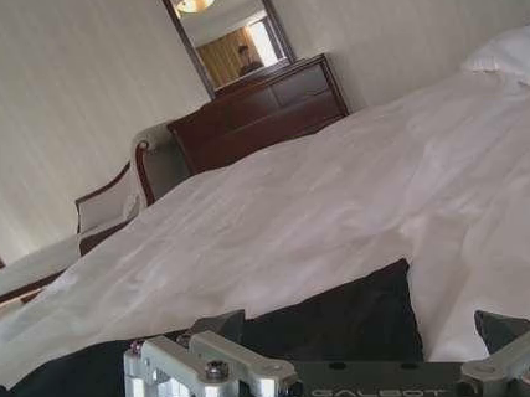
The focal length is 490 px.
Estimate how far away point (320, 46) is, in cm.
354.0
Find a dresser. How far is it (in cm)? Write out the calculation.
Position in the image: (289, 104)
Edges: (182, 150), (336, 84)
Span in the image = √((336 - 182)² + (150 - 84)²) = 168 px
Physical span ≈ 114.5 cm
Depth = focal length × physical span / span in the image = 490 × 114.5 / 168 = 334.0 cm
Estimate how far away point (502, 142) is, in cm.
69.9
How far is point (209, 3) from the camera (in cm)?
343.8
